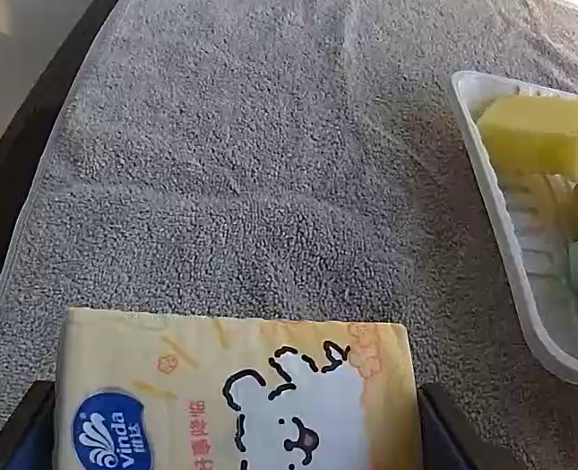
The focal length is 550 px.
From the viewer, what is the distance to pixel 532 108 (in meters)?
0.28

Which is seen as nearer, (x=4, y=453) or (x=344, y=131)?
(x=4, y=453)

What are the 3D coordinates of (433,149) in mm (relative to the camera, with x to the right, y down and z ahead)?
(82, -48, 303)

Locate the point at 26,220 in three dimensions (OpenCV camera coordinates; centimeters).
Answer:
(-12.0, -0.7, 23.3)

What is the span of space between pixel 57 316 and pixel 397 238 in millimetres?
152

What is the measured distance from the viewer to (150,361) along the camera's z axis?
101mm

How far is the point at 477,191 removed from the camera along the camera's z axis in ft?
0.94

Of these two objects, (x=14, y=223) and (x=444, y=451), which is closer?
(x=444, y=451)

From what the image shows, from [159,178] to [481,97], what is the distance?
189mm

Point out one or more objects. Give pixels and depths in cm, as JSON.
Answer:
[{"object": "gray towel", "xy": [240, 141], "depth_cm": 28.4}, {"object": "tissue pack", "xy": [237, 441], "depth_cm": 9.7}]

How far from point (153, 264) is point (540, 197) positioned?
0.671 feet

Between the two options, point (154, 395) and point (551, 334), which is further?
point (551, 334)

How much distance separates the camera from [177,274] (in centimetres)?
22.4

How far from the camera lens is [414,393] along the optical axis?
0.11m

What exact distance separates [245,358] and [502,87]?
10.60 inches

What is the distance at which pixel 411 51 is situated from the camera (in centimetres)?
37.5

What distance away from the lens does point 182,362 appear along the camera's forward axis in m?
0.10

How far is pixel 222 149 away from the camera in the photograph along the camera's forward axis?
277mm
